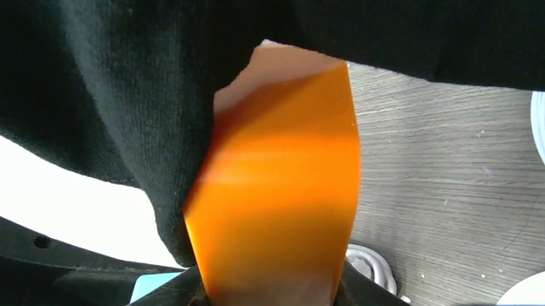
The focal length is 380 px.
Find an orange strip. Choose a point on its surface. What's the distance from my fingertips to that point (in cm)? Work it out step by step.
Where the fingertips would meet: pixel (272, 249), depth ≈ 14.9 cm
Orange strip: pixel (270, 209), depth ≈ 7.0 cm
Forward = object depth − fingertip depth = 7.0 − 14.9 = -7.9 cm
Right of the fingertips ≈ 0.1 cm
Down from the fingertips ≈ -1.7 cm
Total distance = √(forward² + right² + down²) = √((-7.9)² + 0.1² + (-1.7)²) = 8.1 cm
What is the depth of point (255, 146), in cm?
6.6
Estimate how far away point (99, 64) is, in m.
0.062
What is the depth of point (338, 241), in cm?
7.6
